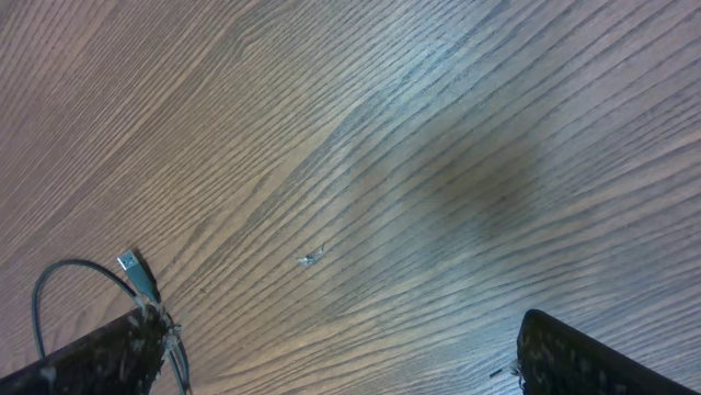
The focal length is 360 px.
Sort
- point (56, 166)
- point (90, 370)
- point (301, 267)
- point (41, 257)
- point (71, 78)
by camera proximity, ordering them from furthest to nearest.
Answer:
point (41, 257)
point (56, 166)
point (71, 78)
point (301, 267)
point (90, 370)

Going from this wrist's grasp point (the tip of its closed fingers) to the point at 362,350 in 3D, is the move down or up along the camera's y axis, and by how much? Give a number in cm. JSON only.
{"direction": "down", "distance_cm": 8.4}

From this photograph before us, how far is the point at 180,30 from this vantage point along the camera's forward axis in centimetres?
26.7

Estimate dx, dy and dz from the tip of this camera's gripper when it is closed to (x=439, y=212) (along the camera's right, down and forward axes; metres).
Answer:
(0.062, -0.024, 0.143)

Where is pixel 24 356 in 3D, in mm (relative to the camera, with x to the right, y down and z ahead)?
(-358, 177, 391)

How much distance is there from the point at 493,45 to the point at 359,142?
10.1 cm

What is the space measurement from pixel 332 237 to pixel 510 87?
0.154 meters

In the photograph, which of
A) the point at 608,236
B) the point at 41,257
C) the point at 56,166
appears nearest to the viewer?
the point at 608,236

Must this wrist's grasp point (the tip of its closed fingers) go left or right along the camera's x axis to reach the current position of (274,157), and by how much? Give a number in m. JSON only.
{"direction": "left", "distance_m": 0.054}

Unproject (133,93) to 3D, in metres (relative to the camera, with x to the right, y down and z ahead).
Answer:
(-0.176, -0.084, 0.289)

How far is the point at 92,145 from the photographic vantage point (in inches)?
12.24

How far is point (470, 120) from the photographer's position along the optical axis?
223 millimetres

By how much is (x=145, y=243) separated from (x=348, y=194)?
19.6 centimetres

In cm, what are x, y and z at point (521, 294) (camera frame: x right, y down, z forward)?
(11.5, 6.5, 23.3)

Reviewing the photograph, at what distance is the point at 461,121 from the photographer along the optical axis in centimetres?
22.4

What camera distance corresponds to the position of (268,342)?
11.66 inches

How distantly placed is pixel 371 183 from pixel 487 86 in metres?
0.096

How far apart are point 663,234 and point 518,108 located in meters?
0.111

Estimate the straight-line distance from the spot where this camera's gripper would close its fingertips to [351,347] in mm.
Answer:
199

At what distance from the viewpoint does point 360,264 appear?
0.261 meters

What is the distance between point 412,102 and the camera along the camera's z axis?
230 millimetres

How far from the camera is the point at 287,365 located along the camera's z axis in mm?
296

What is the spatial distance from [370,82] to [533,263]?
0.158 metres

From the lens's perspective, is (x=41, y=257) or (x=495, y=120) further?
(x=41, y=257)

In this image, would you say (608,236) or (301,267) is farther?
(301,267)

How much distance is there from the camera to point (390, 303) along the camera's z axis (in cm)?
26.0
